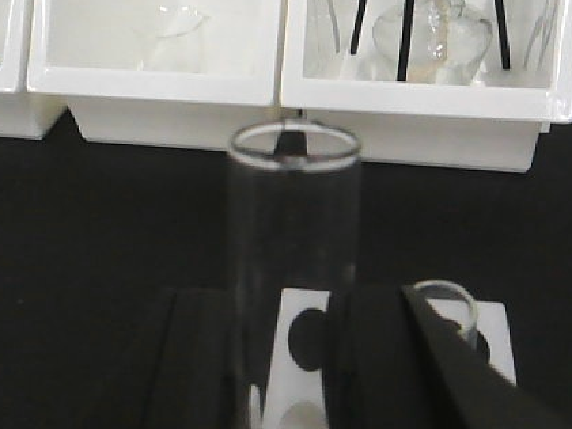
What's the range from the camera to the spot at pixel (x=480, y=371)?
3.3in

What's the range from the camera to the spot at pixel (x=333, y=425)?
3.9in

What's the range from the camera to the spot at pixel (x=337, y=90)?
14.3in

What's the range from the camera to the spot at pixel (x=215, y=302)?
4.1in

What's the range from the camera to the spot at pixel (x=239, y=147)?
4.1in

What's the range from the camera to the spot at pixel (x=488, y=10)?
18.0in

